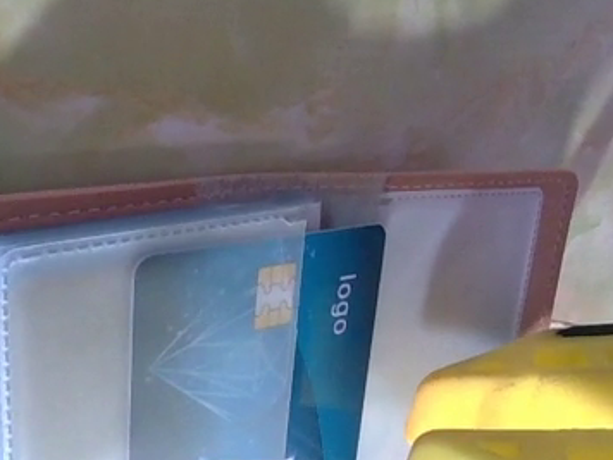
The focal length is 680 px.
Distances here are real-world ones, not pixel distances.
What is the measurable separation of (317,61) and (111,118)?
0.143 feet

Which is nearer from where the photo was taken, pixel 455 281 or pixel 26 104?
pixel 26 104

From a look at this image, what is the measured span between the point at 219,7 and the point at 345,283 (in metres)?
0.053

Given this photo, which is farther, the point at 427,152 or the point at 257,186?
the point at 427,152

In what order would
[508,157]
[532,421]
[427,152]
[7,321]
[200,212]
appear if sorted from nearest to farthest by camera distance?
1. [7,321]
2. [200,212]
3. [532,421]
4. [427,152]
5. [508,157]

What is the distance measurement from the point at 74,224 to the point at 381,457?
90mm

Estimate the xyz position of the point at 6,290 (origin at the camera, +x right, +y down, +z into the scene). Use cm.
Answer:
(-3.8, 0.8, 8.2)

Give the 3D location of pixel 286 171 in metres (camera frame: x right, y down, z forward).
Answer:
(-0.004, -0.011, 0.128)

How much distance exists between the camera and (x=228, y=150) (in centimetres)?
11.7

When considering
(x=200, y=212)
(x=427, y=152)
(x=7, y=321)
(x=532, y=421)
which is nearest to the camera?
(x=7, y=321)

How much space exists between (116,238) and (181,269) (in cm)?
1.2

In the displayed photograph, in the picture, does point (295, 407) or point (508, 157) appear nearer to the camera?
point (295, 407)

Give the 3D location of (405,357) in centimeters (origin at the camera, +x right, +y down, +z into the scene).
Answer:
(2.1, 2.7, 14.4)

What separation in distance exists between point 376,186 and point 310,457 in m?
0.053

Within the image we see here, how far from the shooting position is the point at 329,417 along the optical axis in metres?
0.131

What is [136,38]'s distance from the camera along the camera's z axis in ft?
0.329

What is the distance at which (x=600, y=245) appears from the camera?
9.17 inches

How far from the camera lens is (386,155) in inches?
5.77

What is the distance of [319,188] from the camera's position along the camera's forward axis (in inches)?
4.84

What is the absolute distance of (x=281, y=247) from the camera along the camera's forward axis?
0.110 metres

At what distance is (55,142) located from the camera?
0.312 ft

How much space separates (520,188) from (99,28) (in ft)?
0.328

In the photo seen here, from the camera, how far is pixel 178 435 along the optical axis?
0.105 m
